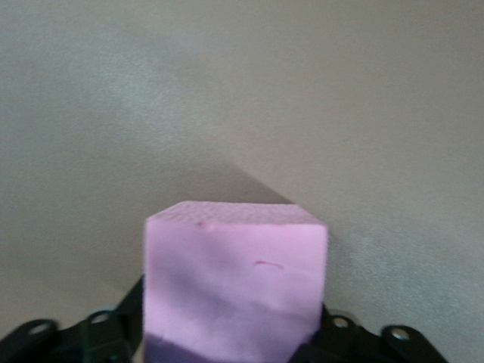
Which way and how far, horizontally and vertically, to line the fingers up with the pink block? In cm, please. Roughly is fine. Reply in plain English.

Go 1 cm right and 4 cm up.

